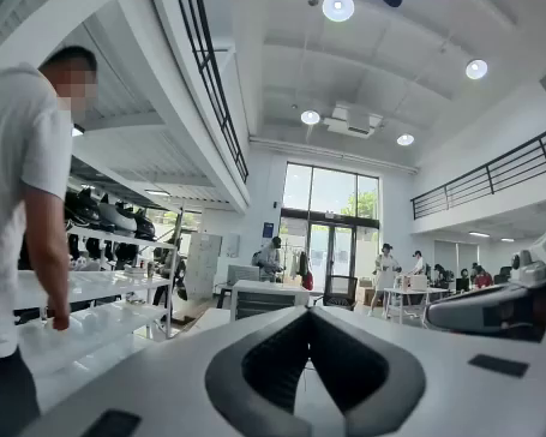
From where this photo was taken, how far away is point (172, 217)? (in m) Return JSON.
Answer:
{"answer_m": 5.8}
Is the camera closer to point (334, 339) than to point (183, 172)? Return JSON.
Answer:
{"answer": true}
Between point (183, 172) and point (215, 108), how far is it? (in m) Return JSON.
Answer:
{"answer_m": 1.6}
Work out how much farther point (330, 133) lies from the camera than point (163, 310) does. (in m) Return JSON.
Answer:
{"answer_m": 3.8}
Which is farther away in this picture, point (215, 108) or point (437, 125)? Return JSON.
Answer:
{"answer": "point (437, 125)"}
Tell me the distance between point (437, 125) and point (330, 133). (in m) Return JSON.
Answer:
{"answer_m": 3.8}
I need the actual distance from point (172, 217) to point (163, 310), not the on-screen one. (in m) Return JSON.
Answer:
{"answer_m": 4.5}
